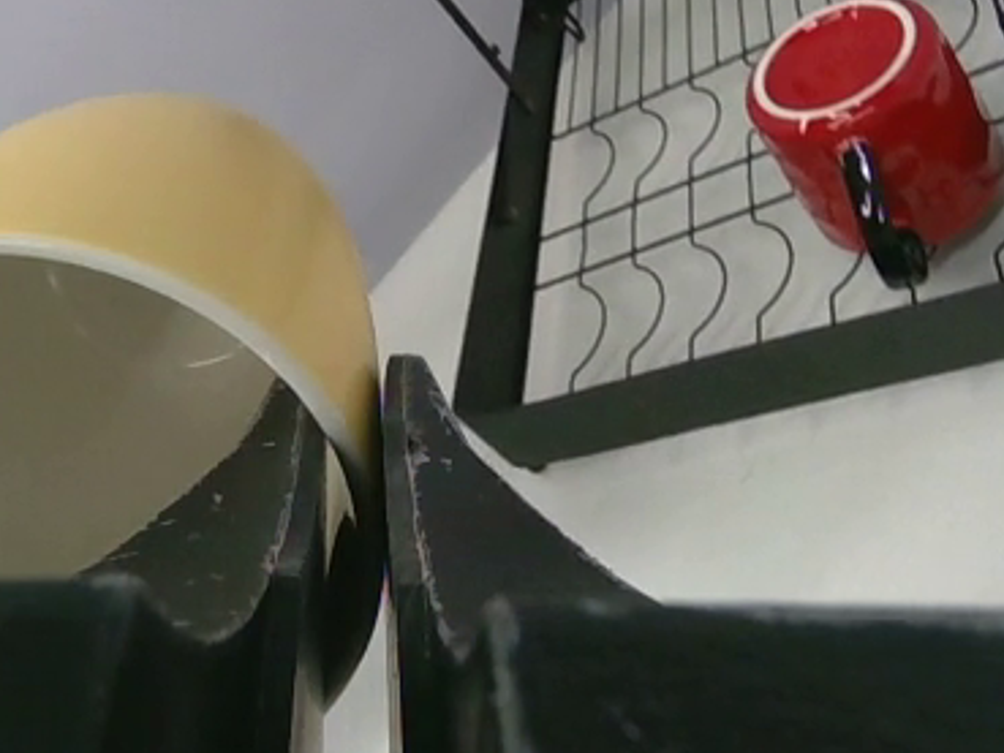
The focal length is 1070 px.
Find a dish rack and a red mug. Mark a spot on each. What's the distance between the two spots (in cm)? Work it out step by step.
Dish rack: at (665, 294), depth ≈ 56.1 cm
Red mug: at (863, 107), depth ≈ 42.8 cm
Offset across the image ≈ 9.5 cm
Depth offset = 56.1 − 42.8 = 13.3 cm
Total distance = √(offset across the image² + depth offset²) = √(9.5² + 13.3²) = 16.3 cm
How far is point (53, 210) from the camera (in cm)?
11.5
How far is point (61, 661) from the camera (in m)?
0.03
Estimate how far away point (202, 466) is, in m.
0.18
